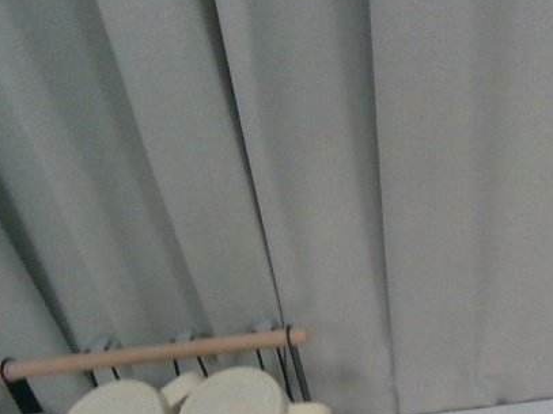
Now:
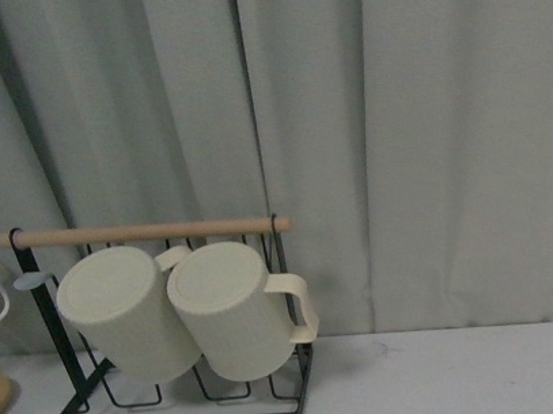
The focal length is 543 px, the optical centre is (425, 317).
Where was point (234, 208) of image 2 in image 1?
[243, 311]
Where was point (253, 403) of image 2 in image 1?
out of view
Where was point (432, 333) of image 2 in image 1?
out of view
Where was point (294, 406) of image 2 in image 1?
out of view
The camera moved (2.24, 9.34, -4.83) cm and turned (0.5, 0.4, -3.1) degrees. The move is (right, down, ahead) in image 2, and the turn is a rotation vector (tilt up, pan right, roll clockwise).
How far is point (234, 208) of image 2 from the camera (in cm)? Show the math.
Match in image 1: (243, 311)
Lens distortion: small
Without the rotation = (243, 311) rotated by (-0.5, -0.4, 3.1) degrees = (239, 306)
Disparity in y = 306 - 208 = 98 px
Pixels from centre = 306 - 317 = -11 px
Depth = (focal length * move down - pixels from centre * move ahead) / disparity = (543 * 9.34 - (-11) * (-4.83)) / 98 = (5071.62 - 53.13) / 98 = 5018.49 / 98 = 51.2 cm
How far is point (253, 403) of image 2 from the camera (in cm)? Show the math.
Match in image 1: out of view, so can't triangulate
Depth: about 51.8 cm
